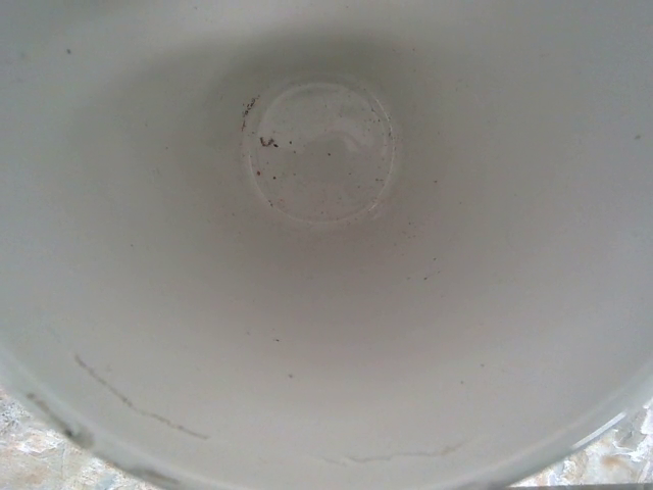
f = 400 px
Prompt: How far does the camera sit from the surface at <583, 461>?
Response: Somewhere near 16.9 cm.

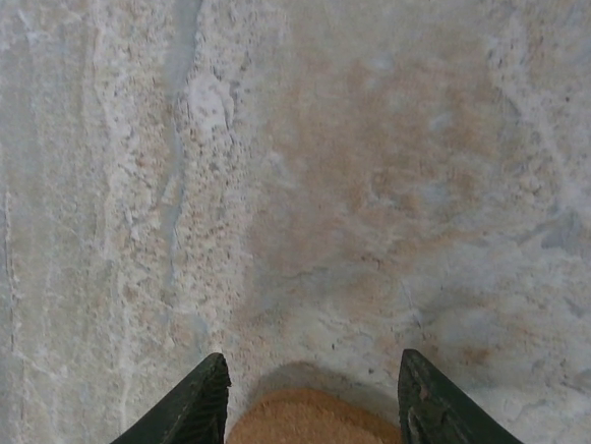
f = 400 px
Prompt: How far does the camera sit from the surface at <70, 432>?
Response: Somewhere near 13.5 cm.

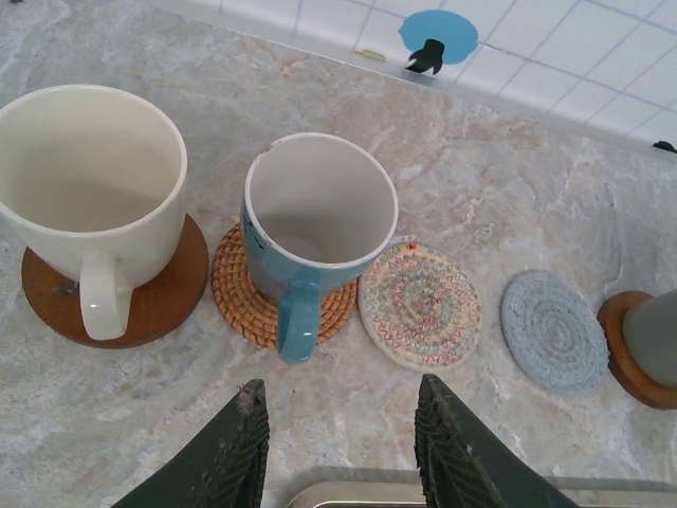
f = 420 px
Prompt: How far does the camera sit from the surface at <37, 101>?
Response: Somewhere near 18.5 cm.

